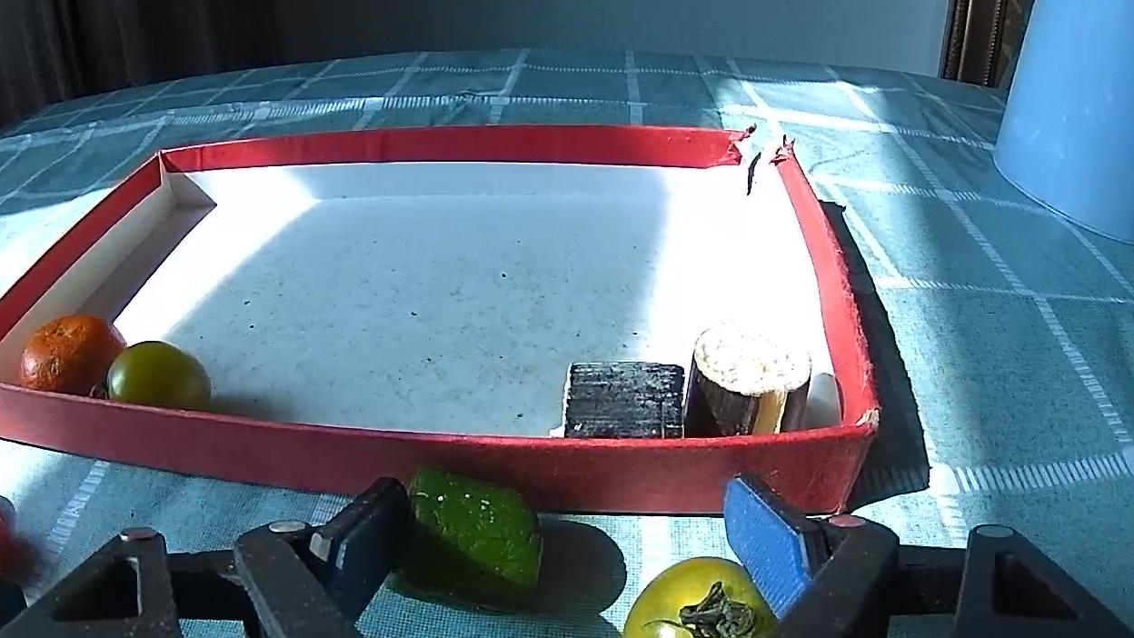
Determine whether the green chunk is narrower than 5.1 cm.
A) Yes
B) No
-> A
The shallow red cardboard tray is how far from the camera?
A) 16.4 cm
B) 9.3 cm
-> A
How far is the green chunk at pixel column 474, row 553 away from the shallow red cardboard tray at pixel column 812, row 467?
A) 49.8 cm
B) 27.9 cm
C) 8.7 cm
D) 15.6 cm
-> C
